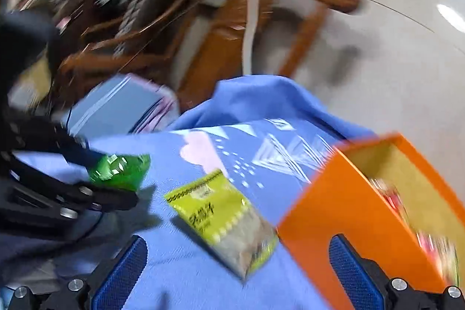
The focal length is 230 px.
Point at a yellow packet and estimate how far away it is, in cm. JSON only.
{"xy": [223, 220], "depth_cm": 19.6}
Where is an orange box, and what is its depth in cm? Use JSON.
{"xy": [330, 228], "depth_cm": 17.3}
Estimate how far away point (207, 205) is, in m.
0.198
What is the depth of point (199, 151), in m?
0.292
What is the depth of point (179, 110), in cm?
69.5
